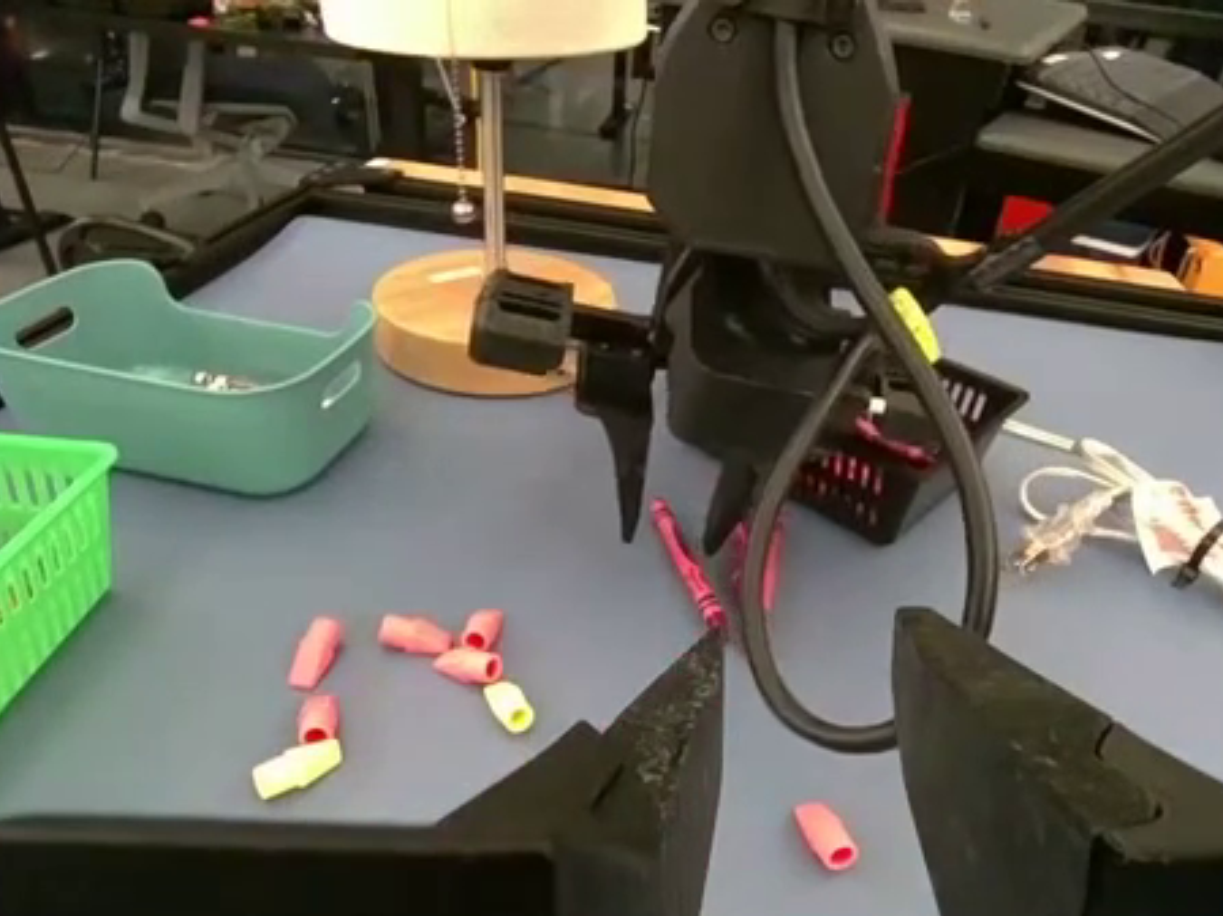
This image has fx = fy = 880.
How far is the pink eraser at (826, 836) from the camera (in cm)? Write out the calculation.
True size ≈ 2.2 cm
Edge pixels: (807, 803), (845, 869)
Apparent size = √((845 − 807)² + (869 − 803)²) = 76 px
Distance from the camera = focal length × true size ÷ apparent size = 880 × 2.2 ÷ 76 = 25.5 cm
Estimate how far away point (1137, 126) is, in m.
0.917
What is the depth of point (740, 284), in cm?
28.2
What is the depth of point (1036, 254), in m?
0.630
